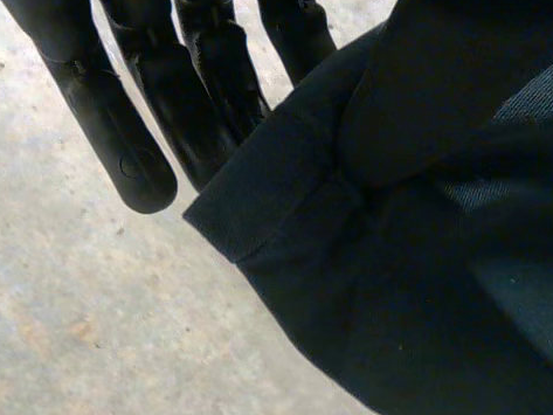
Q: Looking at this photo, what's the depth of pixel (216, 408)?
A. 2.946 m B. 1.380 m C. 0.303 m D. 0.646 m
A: D.
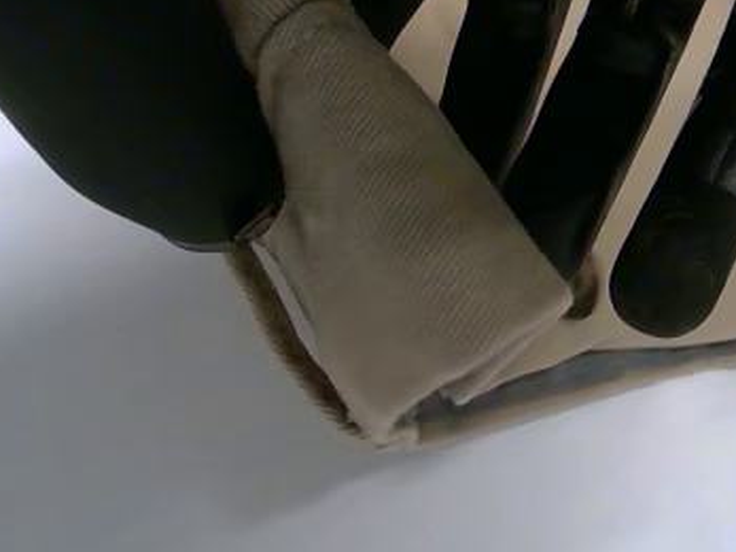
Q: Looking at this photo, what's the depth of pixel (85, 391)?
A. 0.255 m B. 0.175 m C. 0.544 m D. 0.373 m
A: B.
